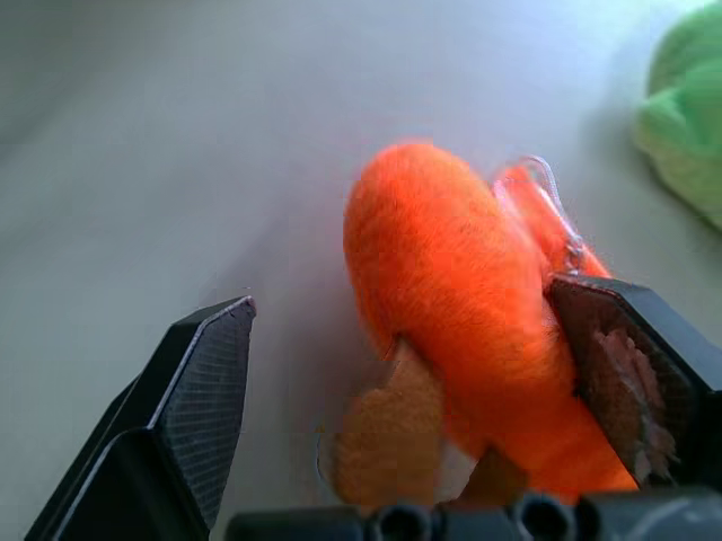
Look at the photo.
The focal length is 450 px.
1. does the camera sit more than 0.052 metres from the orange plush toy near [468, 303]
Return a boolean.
True
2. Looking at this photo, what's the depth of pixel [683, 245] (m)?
I'd say 0.151 metres.
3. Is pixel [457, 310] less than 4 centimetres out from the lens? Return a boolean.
False
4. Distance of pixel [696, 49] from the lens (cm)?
Close to 13.6 centimetres.
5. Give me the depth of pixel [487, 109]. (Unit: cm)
It's 16.0 centimetres away.
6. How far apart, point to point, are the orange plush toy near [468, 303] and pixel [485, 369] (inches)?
My estimate is 0.5 inches.
